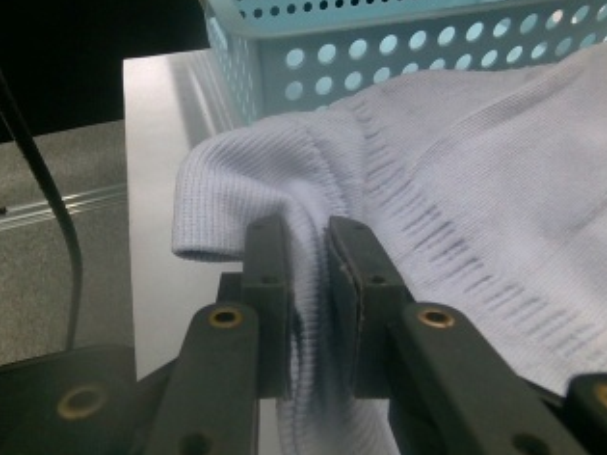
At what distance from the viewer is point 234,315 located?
71mm

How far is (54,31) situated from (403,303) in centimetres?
137.9

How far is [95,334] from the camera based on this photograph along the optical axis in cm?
94.7

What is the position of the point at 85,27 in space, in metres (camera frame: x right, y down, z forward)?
(-0.619, -0.568, 1.132)

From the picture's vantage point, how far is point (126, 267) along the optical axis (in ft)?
3.554

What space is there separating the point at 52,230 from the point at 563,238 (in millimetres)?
1301

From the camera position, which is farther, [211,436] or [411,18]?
[411,18]

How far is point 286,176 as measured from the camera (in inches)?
5.05

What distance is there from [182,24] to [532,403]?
1.380 metres

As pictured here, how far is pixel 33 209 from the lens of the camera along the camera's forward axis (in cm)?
122.9

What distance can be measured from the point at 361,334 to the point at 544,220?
5.80 inches

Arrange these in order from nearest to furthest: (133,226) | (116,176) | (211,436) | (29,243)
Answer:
(211,436), (133,226), (29,243), (116,176)

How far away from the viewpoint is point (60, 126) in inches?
51.65

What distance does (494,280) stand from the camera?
0.171m

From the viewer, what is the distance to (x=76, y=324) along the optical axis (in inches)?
37.84

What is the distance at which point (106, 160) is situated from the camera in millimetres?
1387

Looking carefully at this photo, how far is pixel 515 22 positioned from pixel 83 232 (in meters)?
1.217

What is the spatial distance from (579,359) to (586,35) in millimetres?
182

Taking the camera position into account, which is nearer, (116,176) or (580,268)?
(580,268)

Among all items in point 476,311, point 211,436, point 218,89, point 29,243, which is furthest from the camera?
point 29,243

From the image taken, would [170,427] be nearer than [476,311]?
Yes

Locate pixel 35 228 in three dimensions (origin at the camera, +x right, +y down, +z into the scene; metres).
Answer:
(-0.795, 0.003, 1.175)

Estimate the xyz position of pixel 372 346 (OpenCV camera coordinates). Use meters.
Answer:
(0.012, 0.022, 0.078)
